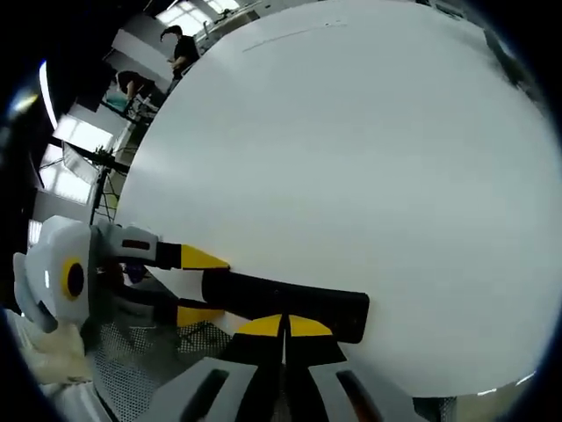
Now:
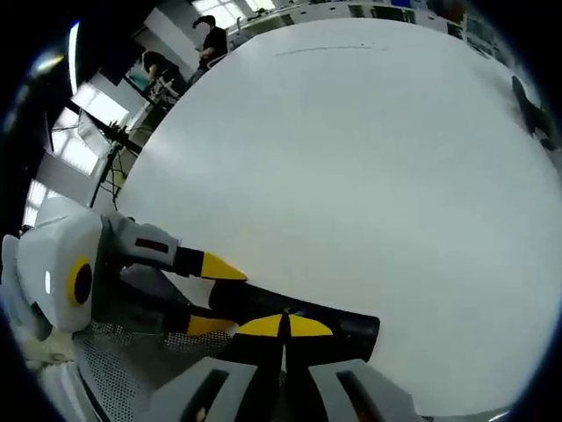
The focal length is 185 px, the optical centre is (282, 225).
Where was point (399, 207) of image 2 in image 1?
[374, 174]
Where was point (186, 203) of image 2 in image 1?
[173, 208]
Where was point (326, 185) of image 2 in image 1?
[296, 165]
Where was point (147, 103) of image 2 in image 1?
[128, 123]
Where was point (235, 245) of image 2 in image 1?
[219, 239]
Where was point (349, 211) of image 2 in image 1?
[322, 186]
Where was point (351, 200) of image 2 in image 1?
[323, 175]
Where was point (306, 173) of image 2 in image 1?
[276, 157]
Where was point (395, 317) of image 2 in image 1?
[387, 291]
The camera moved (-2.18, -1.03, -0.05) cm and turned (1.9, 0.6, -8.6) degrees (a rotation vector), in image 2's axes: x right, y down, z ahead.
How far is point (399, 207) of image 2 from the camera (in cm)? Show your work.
Match in image 1: (374, 174)
Lens distortion: too large to triangulate
Depth: about 13.5 cm
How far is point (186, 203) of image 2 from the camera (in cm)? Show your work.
Match in image 1: (173, 208)
Lens distortion: too large to triangulate
Depth: about 24.8 cm
